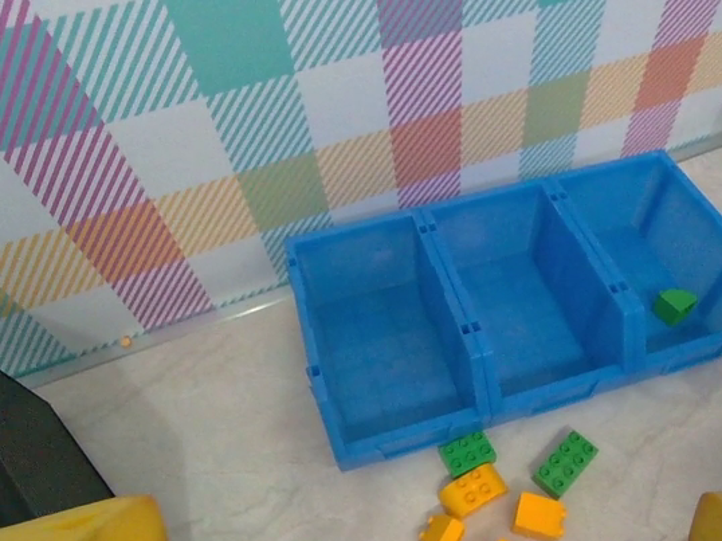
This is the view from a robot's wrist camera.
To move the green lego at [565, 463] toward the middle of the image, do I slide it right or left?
left
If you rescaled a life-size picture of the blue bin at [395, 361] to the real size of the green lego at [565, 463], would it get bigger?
no
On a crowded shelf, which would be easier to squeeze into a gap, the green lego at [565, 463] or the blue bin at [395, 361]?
the green lego
